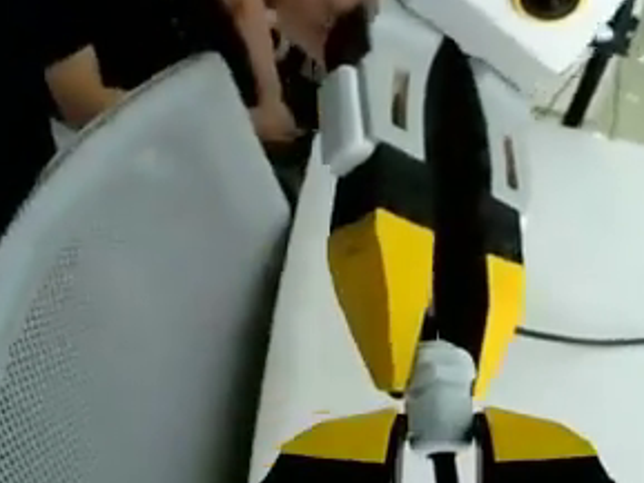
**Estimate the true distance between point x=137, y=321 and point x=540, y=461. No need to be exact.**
roughly 0.25 m

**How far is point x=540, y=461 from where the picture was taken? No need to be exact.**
Close to 0.08 m.

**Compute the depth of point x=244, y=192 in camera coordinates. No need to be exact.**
It's about 0.37 m away.

